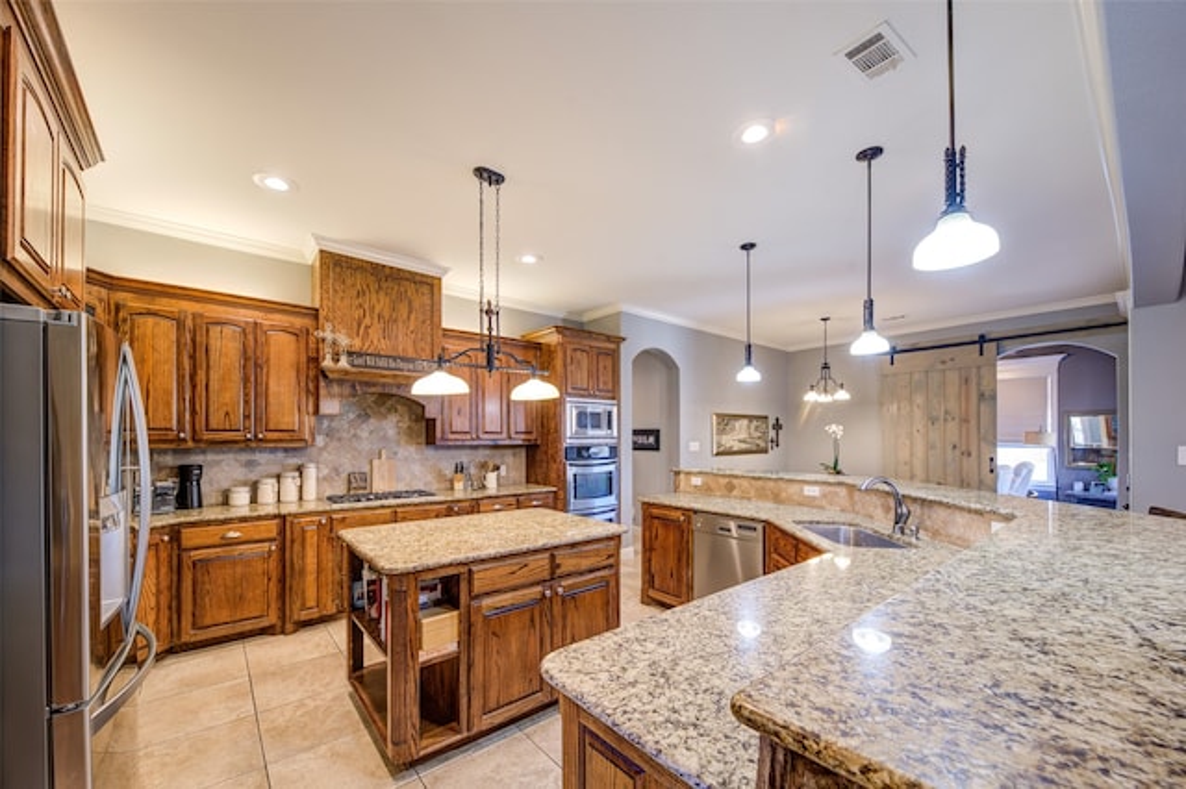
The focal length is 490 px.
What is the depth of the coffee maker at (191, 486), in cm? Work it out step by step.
Edge pixels: (189, 463), (189, 509)
Actual size ≈ 31.7 cm
Size in the image = 509 - 463 = 46 px
Depth = focal length · actual size / size in the image = 490 · 31.7 / 46 = 337.7 cm
